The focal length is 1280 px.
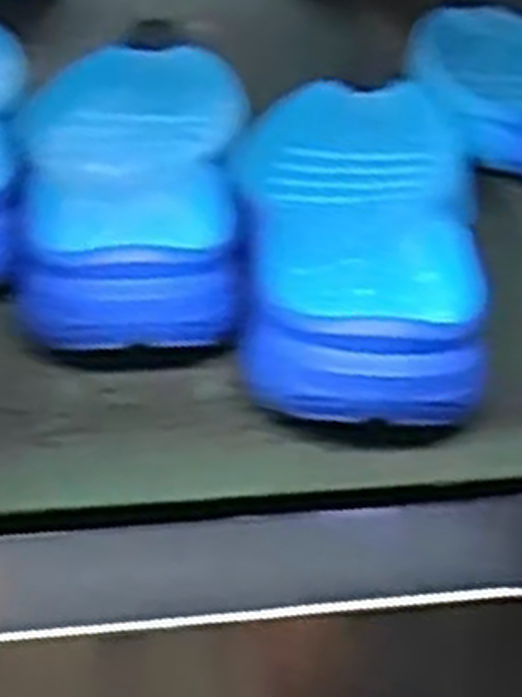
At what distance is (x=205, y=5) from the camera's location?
76.4 centimetres

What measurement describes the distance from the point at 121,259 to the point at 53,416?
0.057 metres

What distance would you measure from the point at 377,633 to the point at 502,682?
0.258 ft

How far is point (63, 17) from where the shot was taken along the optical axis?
73.8 cm

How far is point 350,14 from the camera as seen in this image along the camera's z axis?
0.764 m

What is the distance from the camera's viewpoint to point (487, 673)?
70.3 cm

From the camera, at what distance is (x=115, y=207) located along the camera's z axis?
50.2cm

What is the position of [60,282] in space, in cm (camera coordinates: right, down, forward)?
(-6.6, -2.1, 43.1)

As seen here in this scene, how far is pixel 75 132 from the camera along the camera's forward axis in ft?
1.832

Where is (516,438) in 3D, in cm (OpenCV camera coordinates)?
(8.2, 2.9, 41.1)

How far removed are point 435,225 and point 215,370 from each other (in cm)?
10.2

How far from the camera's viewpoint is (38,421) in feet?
1.353

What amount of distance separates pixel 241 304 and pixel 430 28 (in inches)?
10.59

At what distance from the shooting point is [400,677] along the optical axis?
0.725 m

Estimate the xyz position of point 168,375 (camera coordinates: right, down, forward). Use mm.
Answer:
(-31, 9, 432)

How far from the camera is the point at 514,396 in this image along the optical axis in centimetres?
42.7

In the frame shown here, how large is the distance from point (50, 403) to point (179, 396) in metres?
0.043

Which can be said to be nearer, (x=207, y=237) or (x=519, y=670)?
(x=207, y=237)

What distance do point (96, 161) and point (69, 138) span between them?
0.82 inches
